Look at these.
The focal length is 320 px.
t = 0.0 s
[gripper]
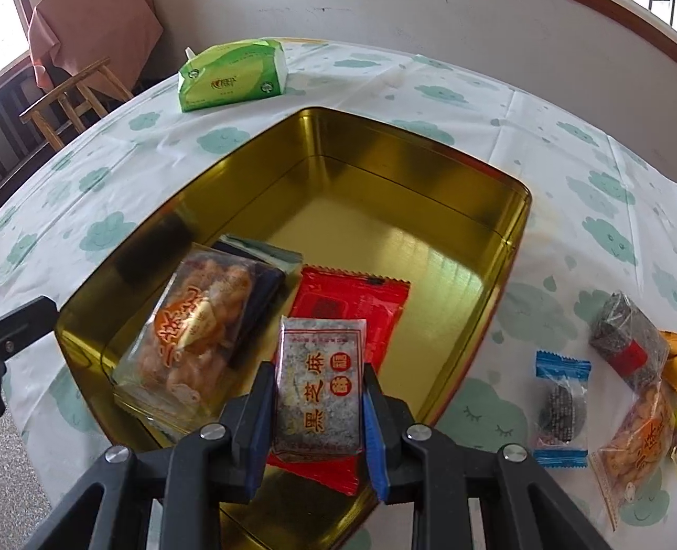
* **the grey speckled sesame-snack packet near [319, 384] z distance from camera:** 4 in
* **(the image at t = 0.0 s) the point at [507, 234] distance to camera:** 8 in
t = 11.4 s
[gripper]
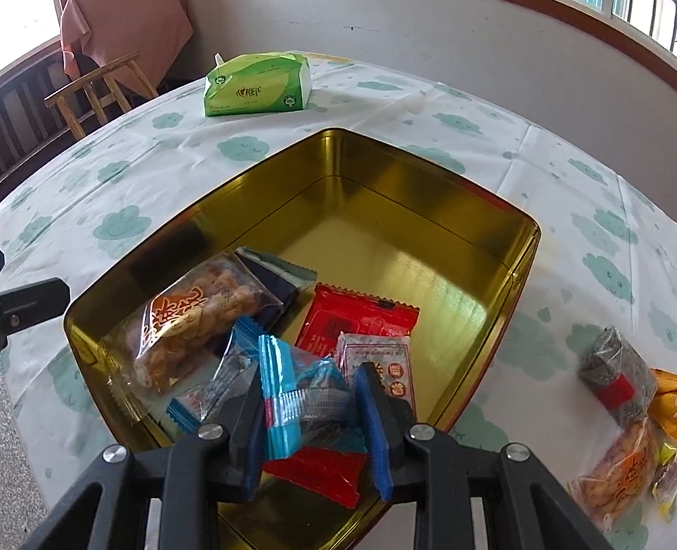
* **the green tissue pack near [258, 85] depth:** 13 in
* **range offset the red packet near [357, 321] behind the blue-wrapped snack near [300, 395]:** 3 in
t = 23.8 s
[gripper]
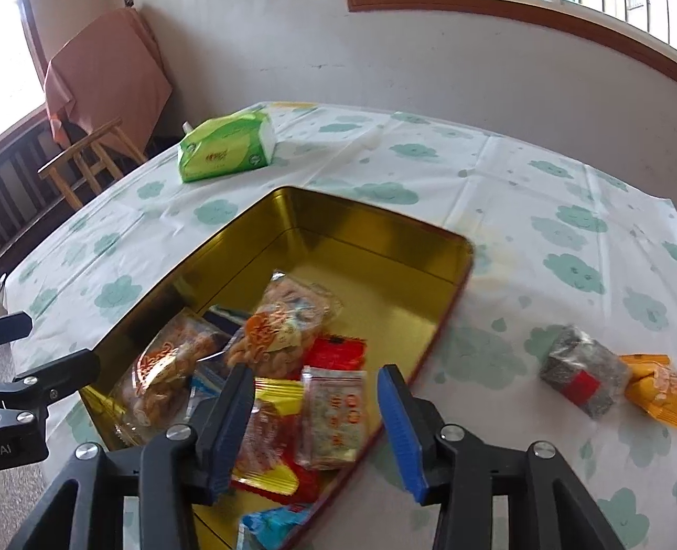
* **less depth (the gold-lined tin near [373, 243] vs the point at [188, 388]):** The point at [188, 388]
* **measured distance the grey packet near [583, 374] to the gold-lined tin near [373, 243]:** 7 in
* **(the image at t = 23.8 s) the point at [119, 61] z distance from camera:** 55 in
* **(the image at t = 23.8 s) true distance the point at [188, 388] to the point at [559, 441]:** 9 in
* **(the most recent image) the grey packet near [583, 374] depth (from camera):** 6 in
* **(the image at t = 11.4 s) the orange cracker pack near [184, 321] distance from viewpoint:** 5 in
